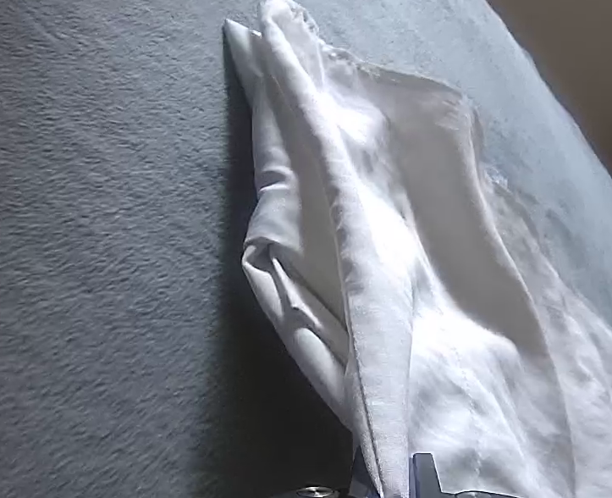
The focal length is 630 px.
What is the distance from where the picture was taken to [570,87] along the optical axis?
1572 mm

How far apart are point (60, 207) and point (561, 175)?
625 mm

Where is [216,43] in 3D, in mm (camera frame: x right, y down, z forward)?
(-41, -91, 270)

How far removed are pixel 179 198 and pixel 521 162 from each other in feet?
1.43

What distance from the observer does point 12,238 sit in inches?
6.17

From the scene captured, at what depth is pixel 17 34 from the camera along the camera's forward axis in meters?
0.18

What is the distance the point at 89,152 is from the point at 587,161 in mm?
849

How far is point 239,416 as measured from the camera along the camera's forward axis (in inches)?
7.40

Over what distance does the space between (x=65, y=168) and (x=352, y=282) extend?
9.3 centimetres

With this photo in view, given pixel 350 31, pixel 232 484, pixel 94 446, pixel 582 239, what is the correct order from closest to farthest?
pixel 94 446
pixel 232 484
pixel 350 31
pixel 582 239

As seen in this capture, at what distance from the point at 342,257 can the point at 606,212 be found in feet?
2.55

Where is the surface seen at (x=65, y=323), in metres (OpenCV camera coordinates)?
(-0.064, 0.018, 0.159)

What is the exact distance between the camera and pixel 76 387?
0.499 ft

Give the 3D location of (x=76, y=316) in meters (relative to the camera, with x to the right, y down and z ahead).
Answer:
(-0.062, 0.017, 0.162)

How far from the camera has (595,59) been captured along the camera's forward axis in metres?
1.50

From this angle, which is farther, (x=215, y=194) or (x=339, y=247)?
(x=215, y=194)

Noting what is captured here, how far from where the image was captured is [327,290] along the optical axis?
165 millimetres

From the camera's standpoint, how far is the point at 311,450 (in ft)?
0.67

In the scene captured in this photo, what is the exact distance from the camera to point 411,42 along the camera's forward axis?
0.48 metres

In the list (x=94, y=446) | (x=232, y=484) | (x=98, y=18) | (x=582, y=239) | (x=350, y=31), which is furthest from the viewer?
(x=582, y=239)

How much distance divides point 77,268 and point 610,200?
893mm

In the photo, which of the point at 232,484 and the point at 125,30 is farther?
the point at 125,30

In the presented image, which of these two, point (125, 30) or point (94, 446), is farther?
point (125, 30)
